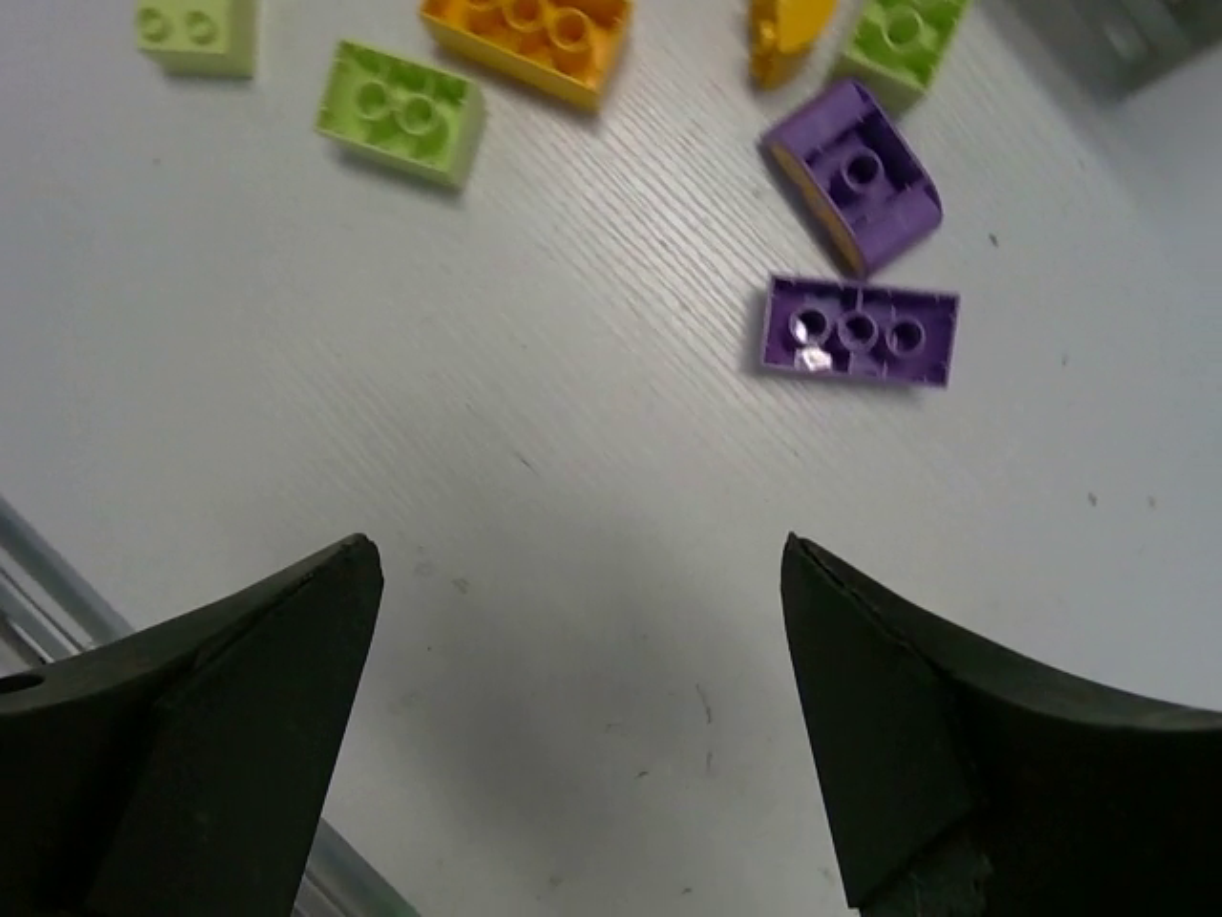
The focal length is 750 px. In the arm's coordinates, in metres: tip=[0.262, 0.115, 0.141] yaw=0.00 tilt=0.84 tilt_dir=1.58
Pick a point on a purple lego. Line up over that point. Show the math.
Purple lego: pixel (863, 182)
Going straight down, the gripper lands at: (598, 497)
Offset right in the image: about 0.091 m
Offset up in the image: about 0.110 m
Image right, in the arm's axes = (cos(yaw), sin(yaw)) = (cos(0.00), sin(0.00)) = (1.000, 0.000)
Image up, in the arm's axes = (-sin(yaw), cos(yaw)) = (0.000, 1.000)
Move = offset right * image right + offset up * image up = 0.091 * (1.000, 0.000) + 0.110 * (0.000, 1.000) = (0.091, 0.110) m
Target = tip + move = (0.262, 0.115) + (0.091, 0.110) = (0.353, 0.225) m
Distance to move = sqrt(0.091^2 + 0.110^2) = 0.143 m
Lined up to begin with (within 0.02 m)? 0.143 >= 0.02, so no
